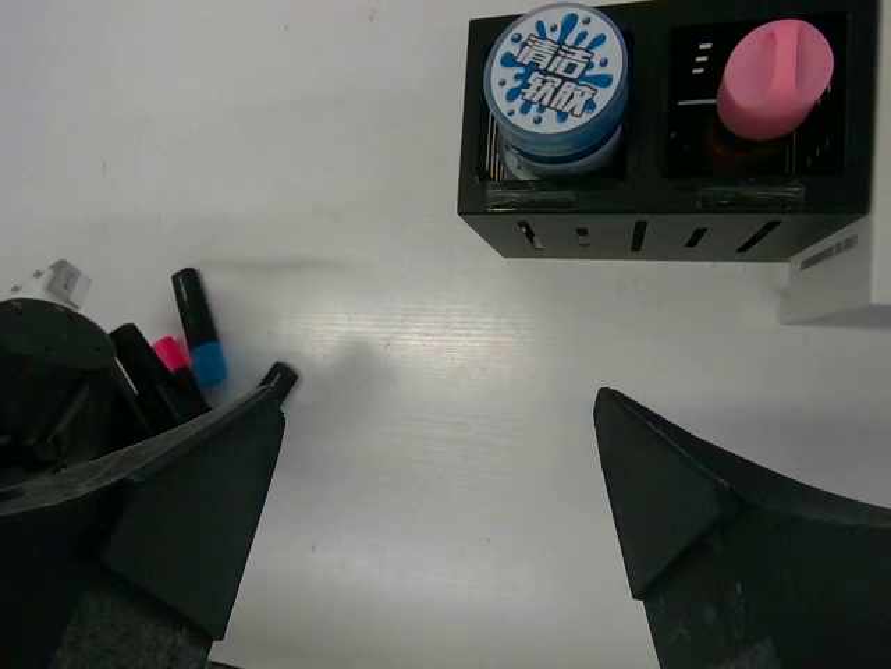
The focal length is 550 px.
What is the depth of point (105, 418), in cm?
33.4
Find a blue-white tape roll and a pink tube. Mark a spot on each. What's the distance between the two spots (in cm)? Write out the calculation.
Blue-white tape roll: at (556, 77), depth ≈ 23.9 cm
Pink tube: at (776, 63), depth ≈ 22.4 cm
Difference across the image ≈ 8.9 cm
Depth difference = 23.9 − 22.4 = 1.5 cm
Distance = √(difference across the image² + depth difference²) = √(8.9² + 1.5²) = 9.0 cm
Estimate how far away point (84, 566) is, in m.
0.072
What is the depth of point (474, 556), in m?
0.402
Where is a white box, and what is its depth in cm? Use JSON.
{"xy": [844, 272], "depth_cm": 26.3}
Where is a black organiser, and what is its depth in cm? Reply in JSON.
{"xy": [655, 229], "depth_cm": 29.0}
